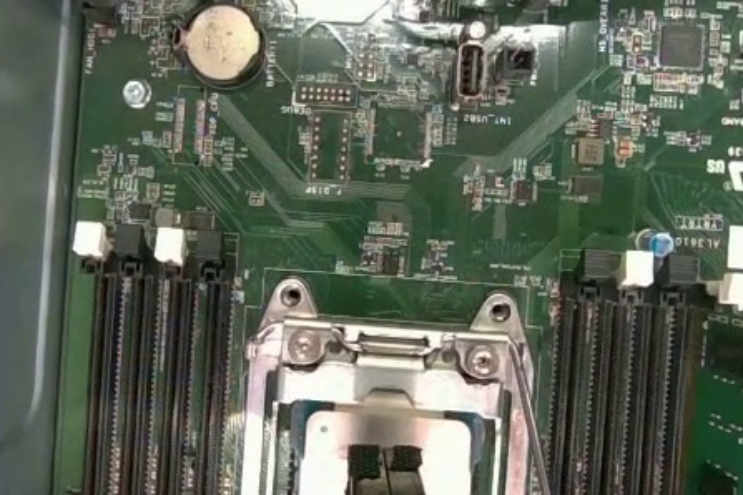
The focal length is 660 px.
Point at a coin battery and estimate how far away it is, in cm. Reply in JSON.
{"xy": [223, 44], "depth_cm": 17.4}
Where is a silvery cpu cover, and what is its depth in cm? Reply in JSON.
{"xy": [384, 352], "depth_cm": 17.1}
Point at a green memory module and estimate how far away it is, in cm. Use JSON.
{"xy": [733, 460], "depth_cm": 15.2}
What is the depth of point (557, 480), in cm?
17.4
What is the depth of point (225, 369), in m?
0.18
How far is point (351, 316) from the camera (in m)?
0.18
